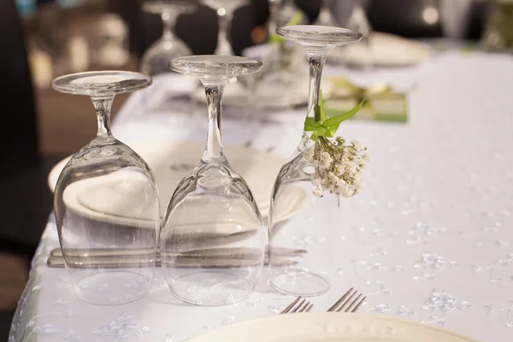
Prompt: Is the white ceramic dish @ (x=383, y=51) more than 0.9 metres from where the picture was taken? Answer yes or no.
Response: yes

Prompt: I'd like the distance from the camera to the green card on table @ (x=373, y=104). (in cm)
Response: 117.7 centimetres

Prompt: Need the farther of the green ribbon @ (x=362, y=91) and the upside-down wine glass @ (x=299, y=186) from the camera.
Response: the green ribbon

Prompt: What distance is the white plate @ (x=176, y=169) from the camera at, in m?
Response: 0.917 metres

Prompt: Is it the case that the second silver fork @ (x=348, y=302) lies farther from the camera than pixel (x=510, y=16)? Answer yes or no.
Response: no

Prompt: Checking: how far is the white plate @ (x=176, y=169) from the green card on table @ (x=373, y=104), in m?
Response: 0.350 metres

